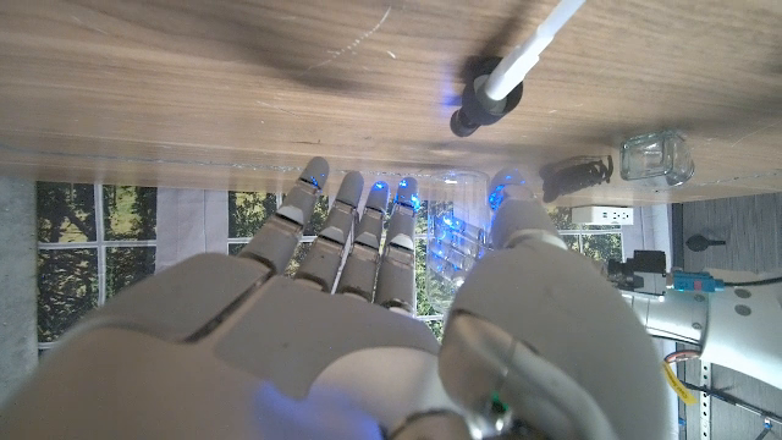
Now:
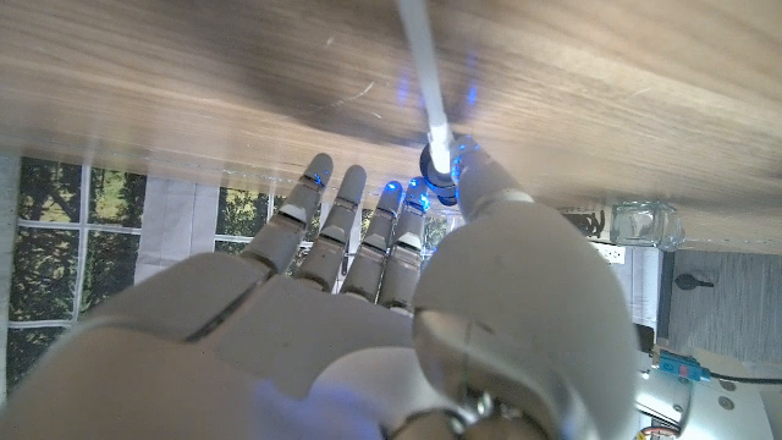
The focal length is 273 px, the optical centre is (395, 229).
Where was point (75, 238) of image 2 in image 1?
[93, 256]
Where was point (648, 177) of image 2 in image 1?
[654, 96]
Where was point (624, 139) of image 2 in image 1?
[631, 44]
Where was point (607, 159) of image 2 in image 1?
[614, 77]
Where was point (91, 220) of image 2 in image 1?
[107, 237]
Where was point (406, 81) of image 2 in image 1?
[421, 0]
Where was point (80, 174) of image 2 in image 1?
[92, 193]
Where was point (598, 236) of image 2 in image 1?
[607, 181]
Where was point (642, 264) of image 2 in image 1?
[651, 224]
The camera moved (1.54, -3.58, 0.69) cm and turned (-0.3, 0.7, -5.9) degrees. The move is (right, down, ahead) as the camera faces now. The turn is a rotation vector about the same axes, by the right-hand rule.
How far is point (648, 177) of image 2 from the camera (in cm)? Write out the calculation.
Match in image 1: (654, 96)
Lens distortion: small, but non-square pixels can throw off triangulation
Depth by eye ≈ 18.9 cm
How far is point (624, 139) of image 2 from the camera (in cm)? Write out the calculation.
Match in image 1: (631, 44)
Lens distortion: small, but non-square pixels can throw off triangulation
Depth by eye ≈ 13.9 cm
